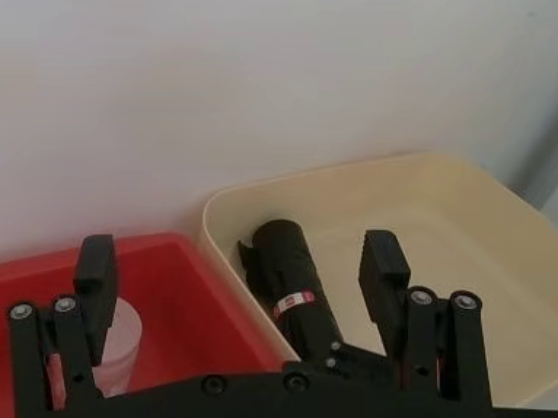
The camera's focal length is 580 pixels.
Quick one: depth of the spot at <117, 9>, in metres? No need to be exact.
Around 0.31 metres.

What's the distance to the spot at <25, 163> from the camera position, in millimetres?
The depth is 335 millimetres.

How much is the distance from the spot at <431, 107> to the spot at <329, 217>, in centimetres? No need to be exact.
Straight line: 17 centimetres.

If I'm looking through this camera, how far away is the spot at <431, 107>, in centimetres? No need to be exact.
About 65 centimetres.

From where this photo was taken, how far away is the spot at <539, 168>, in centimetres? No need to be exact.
Roughly 108 centimetres from the viewpoint.

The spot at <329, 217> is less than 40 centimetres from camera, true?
no

